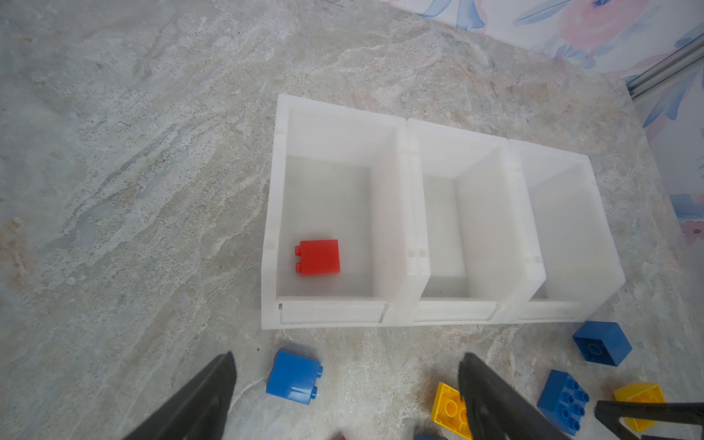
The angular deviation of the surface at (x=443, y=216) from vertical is 86°.
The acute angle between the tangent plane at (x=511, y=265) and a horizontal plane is 89°.
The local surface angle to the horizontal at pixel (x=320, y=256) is 2°.
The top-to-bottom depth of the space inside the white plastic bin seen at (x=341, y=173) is 76 mm.
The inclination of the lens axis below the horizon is 67°.
